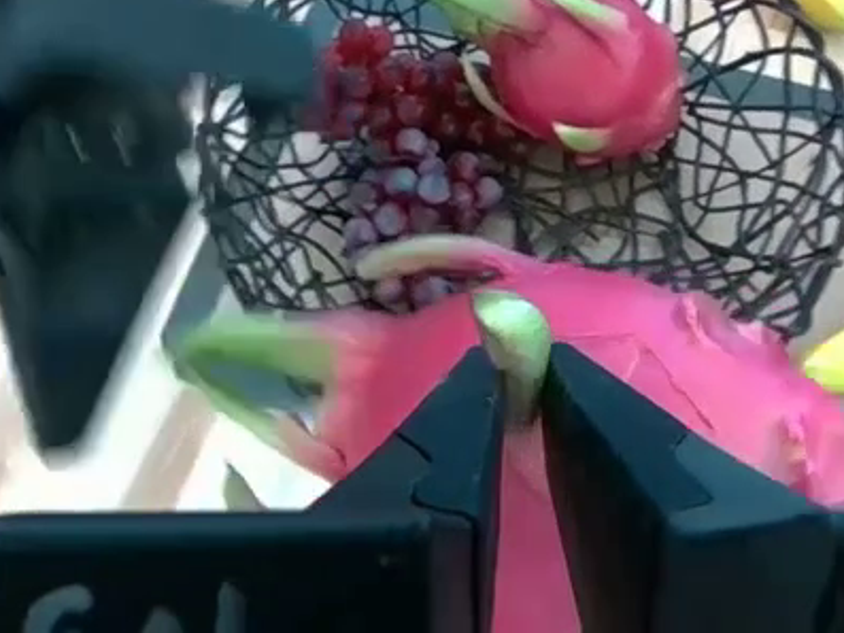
How far do the arm's fingertips sit from the basket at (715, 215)?
Answer:
roughly 13.5 in
